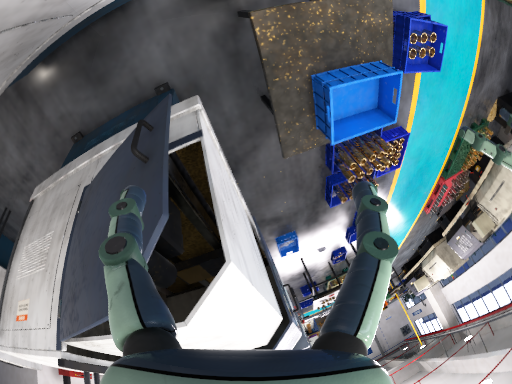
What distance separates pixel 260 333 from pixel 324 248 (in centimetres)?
320.4

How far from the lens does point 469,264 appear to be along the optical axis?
17.042 meters

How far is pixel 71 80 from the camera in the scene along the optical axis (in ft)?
3.497

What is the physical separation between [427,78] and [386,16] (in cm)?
175.4

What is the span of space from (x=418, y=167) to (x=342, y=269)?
10.678 ft

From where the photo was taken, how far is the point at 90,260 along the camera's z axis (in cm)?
41.5

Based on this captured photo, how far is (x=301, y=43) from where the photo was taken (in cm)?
78.9

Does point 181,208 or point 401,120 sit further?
point 401,120

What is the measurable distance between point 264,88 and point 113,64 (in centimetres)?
108.7

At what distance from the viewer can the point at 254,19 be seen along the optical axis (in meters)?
0.680

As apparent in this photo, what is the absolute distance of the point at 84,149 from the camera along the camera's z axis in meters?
1.179

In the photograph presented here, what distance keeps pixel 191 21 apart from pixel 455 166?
472.9cm

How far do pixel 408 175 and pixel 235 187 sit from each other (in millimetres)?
3065

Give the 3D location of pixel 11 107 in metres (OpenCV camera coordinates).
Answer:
(-1.843, -0.637, 0.934)

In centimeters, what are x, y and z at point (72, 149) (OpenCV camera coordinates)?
(-134.0, -31.0, 128.7)

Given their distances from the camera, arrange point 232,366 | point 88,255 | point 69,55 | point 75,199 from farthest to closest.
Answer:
point 69,55
point 75,199
point 88,255
point 232,366

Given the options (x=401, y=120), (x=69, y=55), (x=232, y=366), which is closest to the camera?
(x=232, y=366)

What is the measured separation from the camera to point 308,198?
2.696 m

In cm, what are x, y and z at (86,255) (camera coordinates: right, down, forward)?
(-41.8, 15.7, 44.5)

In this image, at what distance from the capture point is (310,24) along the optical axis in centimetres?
73.4

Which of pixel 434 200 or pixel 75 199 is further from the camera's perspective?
pixel 434 200

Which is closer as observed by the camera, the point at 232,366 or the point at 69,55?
the point at 232,366

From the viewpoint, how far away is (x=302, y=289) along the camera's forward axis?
5155mm
